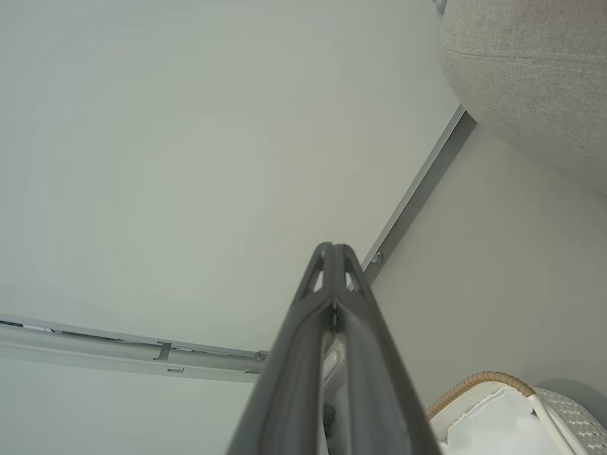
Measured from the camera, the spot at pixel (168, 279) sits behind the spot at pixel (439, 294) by 11.0 cm.
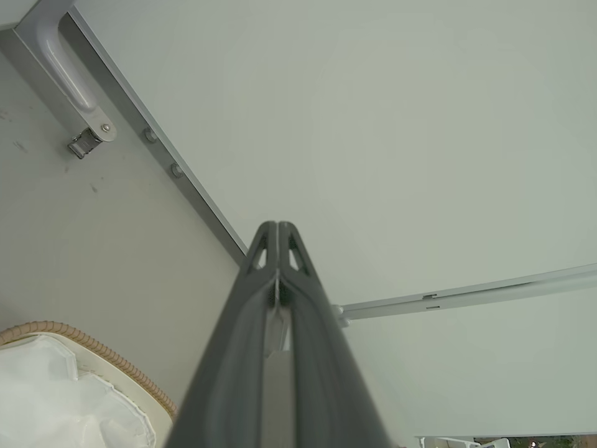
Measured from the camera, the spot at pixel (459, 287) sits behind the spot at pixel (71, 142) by 36.8 cm.
